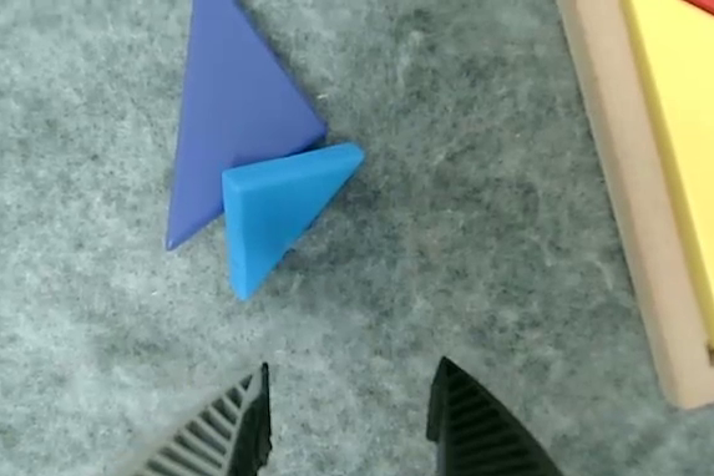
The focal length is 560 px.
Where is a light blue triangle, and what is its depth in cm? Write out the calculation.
Position in the image: (273, 207)
Endpoints: (233, 168), (306, 228)
Apparent size = √((306 - 233)² + (228 - 168)²) = 94 px
Real size ≈ 2.3 cm
Depth = focal length × real size / apparent size = 560 × 2.3 / 94 = 13.7 cm
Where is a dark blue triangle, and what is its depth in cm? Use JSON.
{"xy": [232, 107], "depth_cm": 13.4}
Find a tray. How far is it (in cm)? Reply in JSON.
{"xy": [622, 212], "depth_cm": 14.3}
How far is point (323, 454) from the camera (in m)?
0.159
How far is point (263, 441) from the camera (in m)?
0.118
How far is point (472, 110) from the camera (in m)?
0.144
